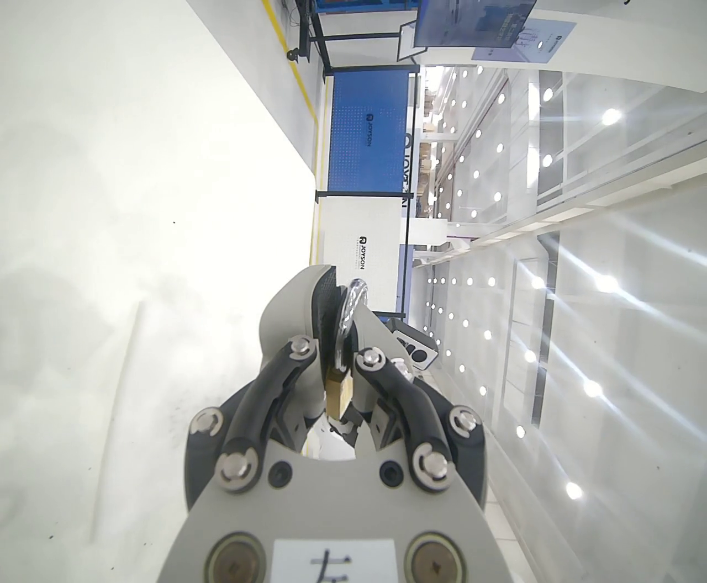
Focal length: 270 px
### Which of the spot at [560, 133] and the spot at [321, 66] is at the front, depth-wise?
(A) the spot at [560, 133]
(B) the spot at [321, 66]
(B)

### which one is more distant the spot at [94, 52] or the spot at [554, 138]
(A) the spot at [94, 52]
(B) the spot at [554, 138]
(B)

### From the spot at [554, 138], how far is the spot at [321, 66]?
(A) 8.06 m
(B) 4.98 m
(C) 13.04 m
(B)

### Depth order question: does the spot at [518, 287] come after the spot at [442, 212] going away from the camera?
(A) Yes
(B) No
(B)

